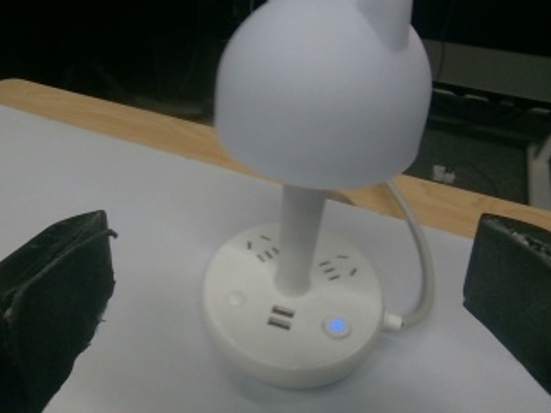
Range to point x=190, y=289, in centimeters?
27.0
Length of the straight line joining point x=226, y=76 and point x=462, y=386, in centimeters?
22.6
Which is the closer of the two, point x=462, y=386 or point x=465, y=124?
point x=462, y=386
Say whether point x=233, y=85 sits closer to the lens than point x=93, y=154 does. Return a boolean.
true
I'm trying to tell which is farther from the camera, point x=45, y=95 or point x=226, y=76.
point x=45, y=95
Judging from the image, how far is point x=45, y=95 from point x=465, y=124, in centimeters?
179.8
